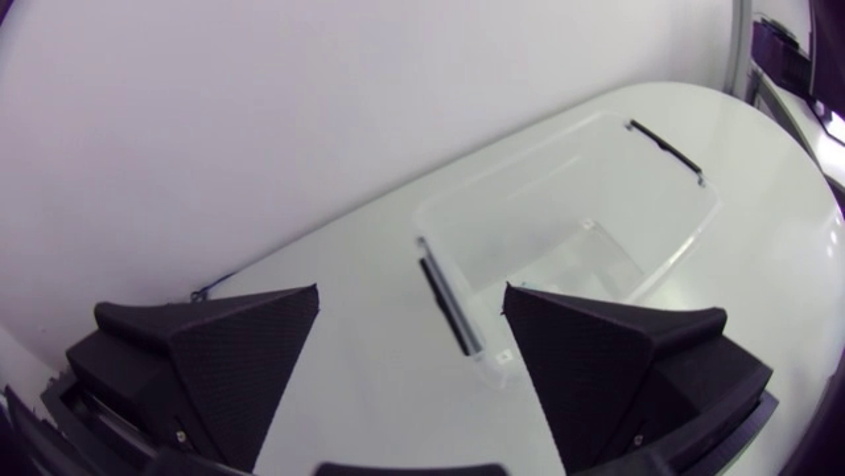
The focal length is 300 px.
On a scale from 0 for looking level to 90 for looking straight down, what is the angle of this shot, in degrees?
50 deg.
